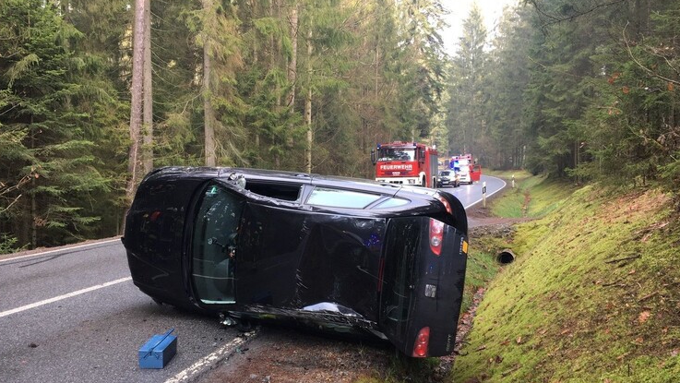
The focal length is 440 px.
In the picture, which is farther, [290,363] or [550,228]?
[550,228]

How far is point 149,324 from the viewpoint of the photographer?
5.03 meters

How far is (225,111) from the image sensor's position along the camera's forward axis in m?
18.9

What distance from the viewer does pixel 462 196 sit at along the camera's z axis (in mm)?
28521

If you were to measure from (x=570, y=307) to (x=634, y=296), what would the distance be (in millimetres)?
736

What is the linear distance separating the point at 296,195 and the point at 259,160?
16.4 metres

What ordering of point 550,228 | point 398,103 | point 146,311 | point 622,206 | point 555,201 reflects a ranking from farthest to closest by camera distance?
1. point 398,103
2. point 555,201
3. point 550,228
4. point 622,206
5. point 146,311

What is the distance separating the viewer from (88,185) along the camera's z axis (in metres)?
13.9

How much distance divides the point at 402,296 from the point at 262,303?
1476 millimetres

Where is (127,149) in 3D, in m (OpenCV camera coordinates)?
(-7.89, -1.57, 16.30)

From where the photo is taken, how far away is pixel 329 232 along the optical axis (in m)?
4.20

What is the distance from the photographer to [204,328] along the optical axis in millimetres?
4947

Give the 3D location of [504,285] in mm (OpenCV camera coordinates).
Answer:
(2999, 1719, 7980)

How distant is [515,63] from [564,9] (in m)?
32.4

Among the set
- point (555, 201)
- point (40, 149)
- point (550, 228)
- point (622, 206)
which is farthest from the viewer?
point (555, 201)

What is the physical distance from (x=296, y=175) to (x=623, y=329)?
3.35 m

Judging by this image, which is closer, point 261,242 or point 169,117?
point 261,242

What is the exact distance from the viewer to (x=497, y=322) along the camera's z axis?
591cm

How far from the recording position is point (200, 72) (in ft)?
64.6

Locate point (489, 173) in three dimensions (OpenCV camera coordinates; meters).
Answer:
(24.49, -2.86, 71.75)

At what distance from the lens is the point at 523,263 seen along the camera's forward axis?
28.8 feet

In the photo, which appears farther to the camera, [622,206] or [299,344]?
[622,206]

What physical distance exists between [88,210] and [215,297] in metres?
14.5
